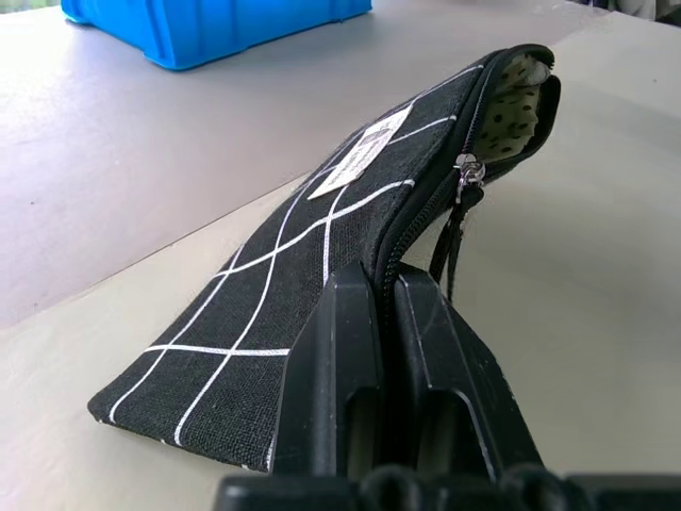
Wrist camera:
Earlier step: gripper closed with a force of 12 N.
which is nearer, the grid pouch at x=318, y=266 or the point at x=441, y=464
The point at x=441, y=464.
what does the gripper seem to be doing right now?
Gripping a zippered pouch
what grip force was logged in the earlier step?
The logged grip force was 12 N.
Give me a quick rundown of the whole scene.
A black gripper has its jaws on the zipper edge of a black pouch with a white grid pattern. The pouch is partly unzipped, showing a pale lining with dark spots. It's over a light-coloured surface, with a blue plastic bin further back.
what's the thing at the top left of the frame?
A blue plastic bin
